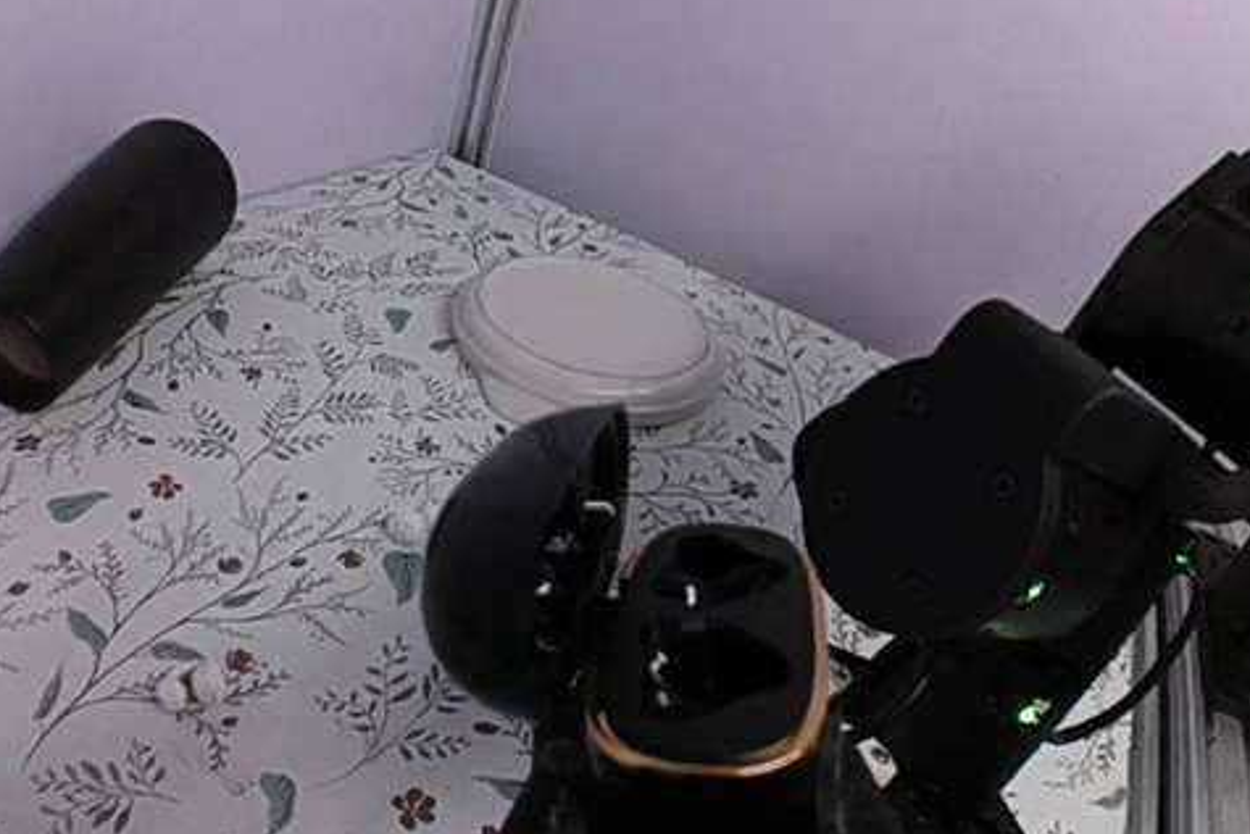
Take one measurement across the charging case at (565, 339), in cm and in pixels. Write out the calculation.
True size: about 17.2 cm
Edge pixels: (452, 335), (715, 346)
Apparent size = sqrt((715 - 452)^2 + (346 - 335)^2) = 263 px
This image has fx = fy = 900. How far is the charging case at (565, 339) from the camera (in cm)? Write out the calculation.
Depth = focal length * true size / apparent size = 900 * 17.2 / 263 = 58.9 cm
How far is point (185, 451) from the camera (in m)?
0.396
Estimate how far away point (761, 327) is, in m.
0.707
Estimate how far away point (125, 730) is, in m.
0.260
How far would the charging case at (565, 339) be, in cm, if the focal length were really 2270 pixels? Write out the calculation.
Depth = focal length * true size / apparent size = 2270 * 17.2 / 263 = 148.5 cm
